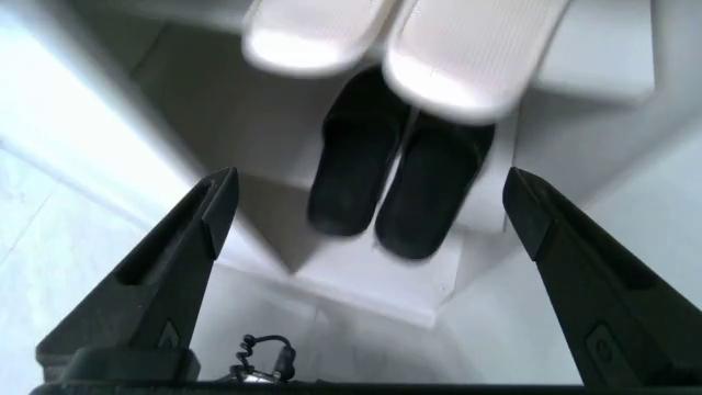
**Question:** For a two-finger grasp, how wide is the black slipper located at (369, 113) (m)? Return JSON.
**Answer:** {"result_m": 0.085}

**Question:** I need the length of the black slipper located at (369, 113). Answer in m. Return JSON.
**Answer:** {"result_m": 0.209}

